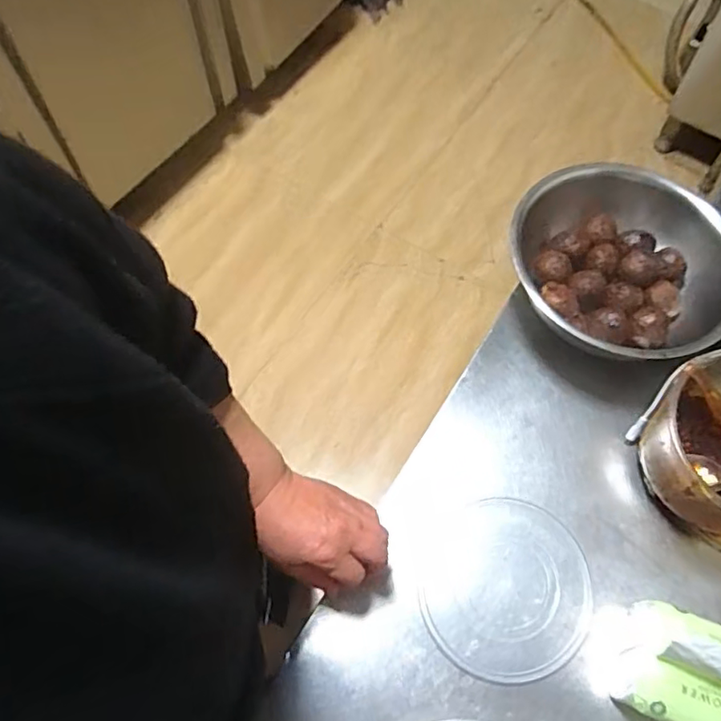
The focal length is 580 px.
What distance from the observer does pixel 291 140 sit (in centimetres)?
200.7

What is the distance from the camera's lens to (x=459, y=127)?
2.086 m

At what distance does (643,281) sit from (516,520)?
0.327 metres

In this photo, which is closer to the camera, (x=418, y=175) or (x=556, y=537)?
(x=556, y=537)

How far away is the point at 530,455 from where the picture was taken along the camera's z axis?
602 mm

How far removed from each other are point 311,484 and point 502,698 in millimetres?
260

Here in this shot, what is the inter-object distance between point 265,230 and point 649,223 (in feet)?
4.162

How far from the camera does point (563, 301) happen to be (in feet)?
2.152

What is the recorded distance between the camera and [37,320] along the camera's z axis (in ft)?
0.646

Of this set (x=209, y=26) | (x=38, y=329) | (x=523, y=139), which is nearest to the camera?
(x=38, y=329)

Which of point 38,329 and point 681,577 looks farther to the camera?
point 681,577

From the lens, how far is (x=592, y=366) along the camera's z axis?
0.651m

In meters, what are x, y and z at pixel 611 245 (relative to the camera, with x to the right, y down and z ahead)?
(0.307, -0.139, 0.683)

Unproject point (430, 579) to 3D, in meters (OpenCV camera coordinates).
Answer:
(0.070, 0.211, 0.542)

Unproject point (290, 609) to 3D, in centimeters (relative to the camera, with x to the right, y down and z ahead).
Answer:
(-5.9, 22.4, 52.0)

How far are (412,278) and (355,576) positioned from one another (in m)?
1.322

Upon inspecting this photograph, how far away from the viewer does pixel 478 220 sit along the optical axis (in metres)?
1.821

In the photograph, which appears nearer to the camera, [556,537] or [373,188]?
[556,537]

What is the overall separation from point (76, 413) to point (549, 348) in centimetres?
55.3

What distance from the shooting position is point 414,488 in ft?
1.910

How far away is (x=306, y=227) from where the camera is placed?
5.963 feet

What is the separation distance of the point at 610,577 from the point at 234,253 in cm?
144.1

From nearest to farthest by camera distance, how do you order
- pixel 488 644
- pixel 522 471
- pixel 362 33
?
pixel 488 644
pixel 522 471
pixel 362 33
